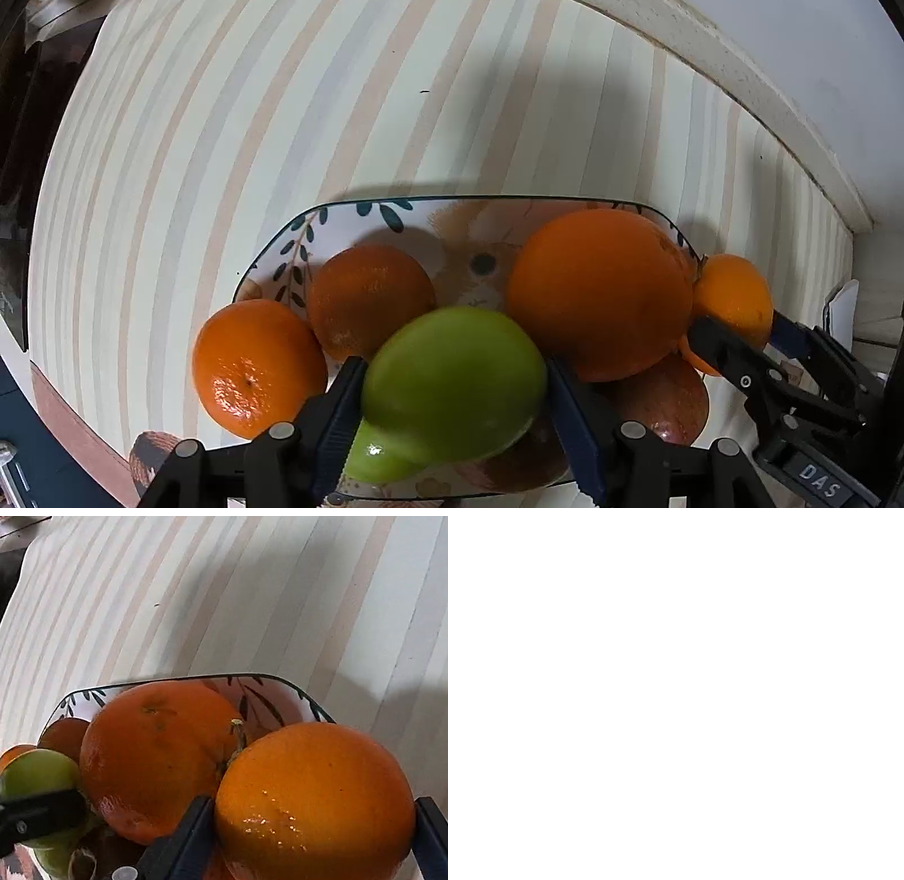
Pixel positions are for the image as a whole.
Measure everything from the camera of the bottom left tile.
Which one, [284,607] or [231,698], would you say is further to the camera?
[284,607]

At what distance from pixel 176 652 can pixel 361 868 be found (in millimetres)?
193

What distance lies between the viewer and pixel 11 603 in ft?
1.66

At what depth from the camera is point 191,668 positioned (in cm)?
23.8

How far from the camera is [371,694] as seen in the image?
0.548 feet

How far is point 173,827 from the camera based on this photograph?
13.3 centimetres

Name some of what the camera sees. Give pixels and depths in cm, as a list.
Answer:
- orange (314, 819): 9.0 cm
- green apple (36, 775): 16.5 cm

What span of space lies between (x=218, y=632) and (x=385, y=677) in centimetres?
11.0

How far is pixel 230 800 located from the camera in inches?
4.11

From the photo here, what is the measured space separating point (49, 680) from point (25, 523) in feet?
1.50

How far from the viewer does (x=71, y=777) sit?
0.17m

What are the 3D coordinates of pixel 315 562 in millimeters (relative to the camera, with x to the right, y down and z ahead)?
(52, -81, 202)

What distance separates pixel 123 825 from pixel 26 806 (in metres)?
0.05

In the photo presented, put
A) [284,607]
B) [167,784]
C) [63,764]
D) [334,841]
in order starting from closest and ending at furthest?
1. [334,841]
2. [167,784]
3. [63,764]
4. [284,607]

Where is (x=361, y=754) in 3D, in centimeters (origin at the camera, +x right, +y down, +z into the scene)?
(3.9, 1.6, 9.7)

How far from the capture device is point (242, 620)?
0.729ft

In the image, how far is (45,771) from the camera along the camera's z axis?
0.17 m

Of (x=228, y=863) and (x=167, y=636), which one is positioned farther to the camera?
(x=167, y=636)
